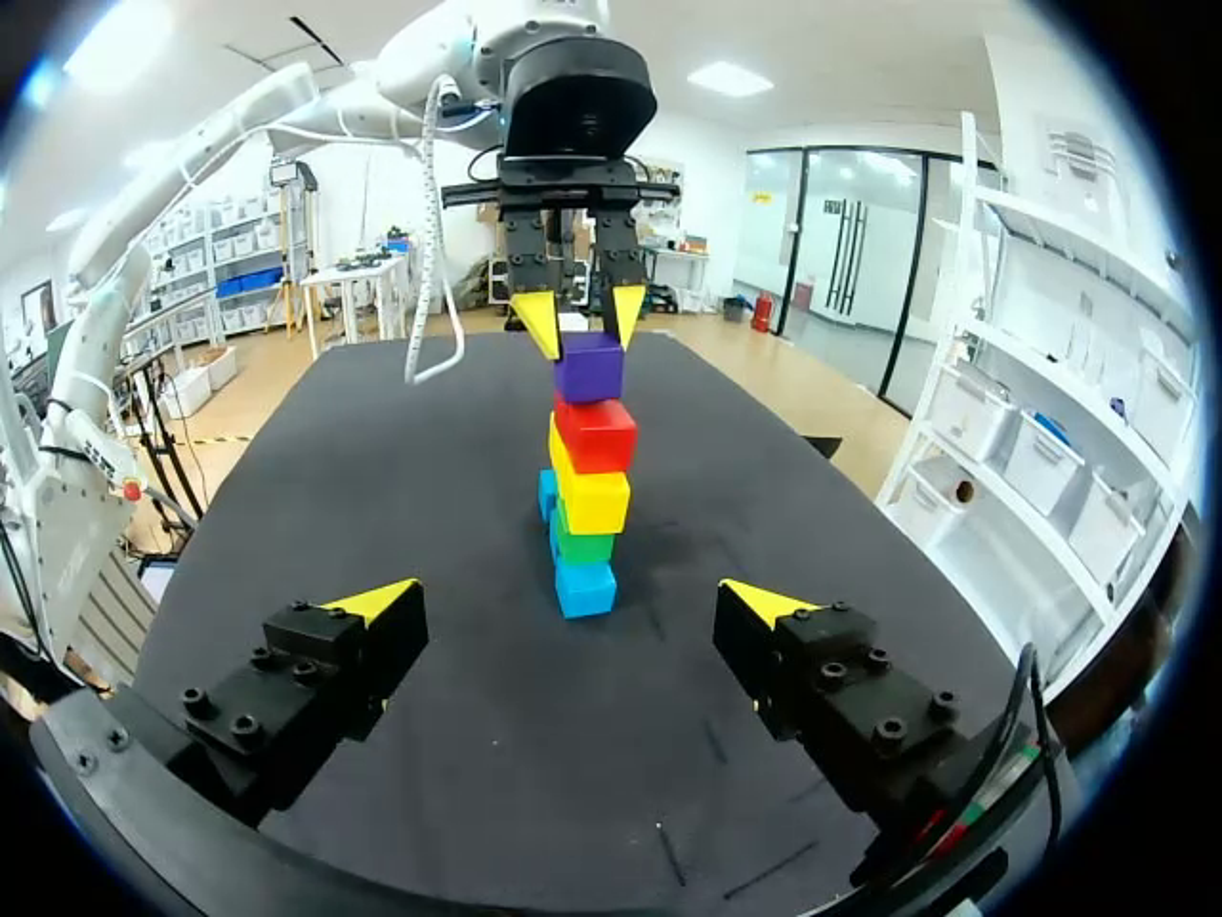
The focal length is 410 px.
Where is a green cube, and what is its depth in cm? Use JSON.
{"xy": [579, 549], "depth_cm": 22.8}
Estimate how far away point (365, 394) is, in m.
0.478
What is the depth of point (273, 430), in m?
0.382
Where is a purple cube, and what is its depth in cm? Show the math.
Pixel: (592, 367)
Edge pixels: (554, 368), (623, 368)
Apparent span = 623 - 554 = 69 px
Actual span: about 3.5 cm
Depth = focal length * actual span / apparent span = 410 * 3.5 / 69 = 20.8 cm
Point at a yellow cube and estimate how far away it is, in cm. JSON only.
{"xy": [596, 497], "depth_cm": 20.8}
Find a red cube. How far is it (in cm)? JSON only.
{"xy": [596, 430], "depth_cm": 20.6}
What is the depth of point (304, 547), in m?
0.252
